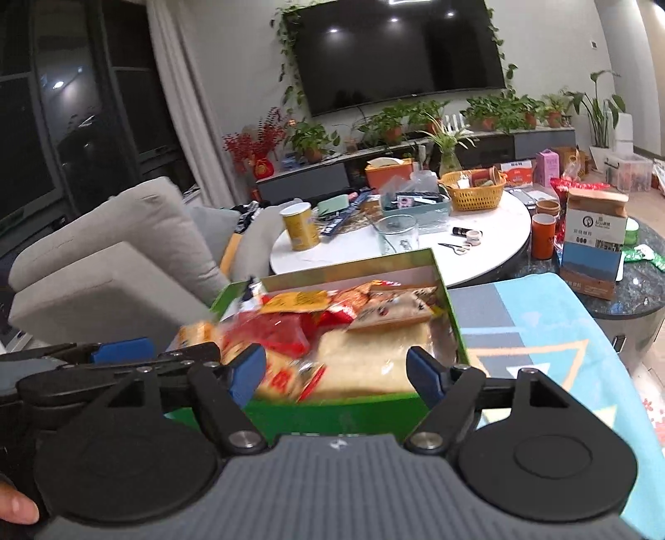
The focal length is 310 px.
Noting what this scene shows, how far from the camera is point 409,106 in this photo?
200.1cm

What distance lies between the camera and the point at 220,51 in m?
1.84

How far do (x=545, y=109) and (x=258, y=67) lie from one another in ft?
7.56

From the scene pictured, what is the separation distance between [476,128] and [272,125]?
62.62 inches

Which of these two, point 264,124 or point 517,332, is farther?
point 264,124

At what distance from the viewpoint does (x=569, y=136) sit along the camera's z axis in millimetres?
1854

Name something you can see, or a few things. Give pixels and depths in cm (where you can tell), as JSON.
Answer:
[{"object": "blue patterned cloth", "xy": [540, 332], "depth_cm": 27.2}, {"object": "dark stone table", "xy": [640, 299]}, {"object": "brown-topped paper carton", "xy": [594, 245], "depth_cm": 45.3}, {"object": "orange cup", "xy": [543, 235], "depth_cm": 63.2}, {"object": "pale pack", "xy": [374, 357], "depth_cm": 23.8}]

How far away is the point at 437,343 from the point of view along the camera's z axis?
23.9 centimetres

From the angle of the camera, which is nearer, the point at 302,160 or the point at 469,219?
the point at 469,219

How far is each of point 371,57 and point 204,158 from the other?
1.46 metres

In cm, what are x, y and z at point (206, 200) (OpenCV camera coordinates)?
(-96.0, -56.4, 209.7)

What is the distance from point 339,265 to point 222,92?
2387 millimetres

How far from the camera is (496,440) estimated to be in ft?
0.17

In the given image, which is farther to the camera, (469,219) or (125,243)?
(469,219)

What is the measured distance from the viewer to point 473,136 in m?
1.99

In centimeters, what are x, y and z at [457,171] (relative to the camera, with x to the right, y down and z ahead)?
(43.2, -37.4, 99.7)

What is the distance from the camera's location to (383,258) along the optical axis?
363mm

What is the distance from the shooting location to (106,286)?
368mm
